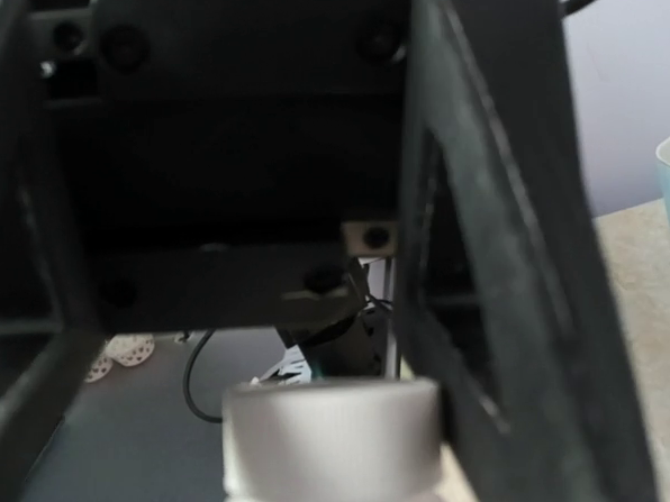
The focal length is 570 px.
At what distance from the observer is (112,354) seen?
73.7 centimetres

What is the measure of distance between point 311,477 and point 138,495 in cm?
52.4

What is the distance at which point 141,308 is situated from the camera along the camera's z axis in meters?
0.102

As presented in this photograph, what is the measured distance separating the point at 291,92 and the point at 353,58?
0.035 feet

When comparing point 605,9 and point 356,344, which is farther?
point 605,9

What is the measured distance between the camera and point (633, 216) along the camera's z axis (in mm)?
593

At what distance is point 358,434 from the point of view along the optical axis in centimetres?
6.1

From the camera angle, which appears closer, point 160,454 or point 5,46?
point 5,46

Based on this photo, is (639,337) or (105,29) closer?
(105,29)

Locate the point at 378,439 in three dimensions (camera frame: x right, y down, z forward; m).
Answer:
(0.005, 0.021, 0.062)

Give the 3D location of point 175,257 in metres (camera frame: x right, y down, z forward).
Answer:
(-0.027, 0.001, 0.097)

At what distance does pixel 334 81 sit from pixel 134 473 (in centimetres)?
55.5

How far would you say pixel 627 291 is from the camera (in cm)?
49.7

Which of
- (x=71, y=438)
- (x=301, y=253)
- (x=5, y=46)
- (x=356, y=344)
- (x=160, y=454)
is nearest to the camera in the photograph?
(x=5, y=46)

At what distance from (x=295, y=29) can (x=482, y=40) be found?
0.030m

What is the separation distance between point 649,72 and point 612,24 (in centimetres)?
7.2

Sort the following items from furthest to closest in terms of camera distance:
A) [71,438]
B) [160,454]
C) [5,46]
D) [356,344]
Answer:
[71,438] > [160,454] > [356,344] > [5,46]

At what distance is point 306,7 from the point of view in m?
0.079

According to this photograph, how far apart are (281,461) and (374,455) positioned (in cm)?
1.0

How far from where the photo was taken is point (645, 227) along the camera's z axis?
22.29 inches

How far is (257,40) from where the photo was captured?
0.260 ft

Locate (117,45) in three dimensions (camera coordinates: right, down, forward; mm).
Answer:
(-31, -29, 75)

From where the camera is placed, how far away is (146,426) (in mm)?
602
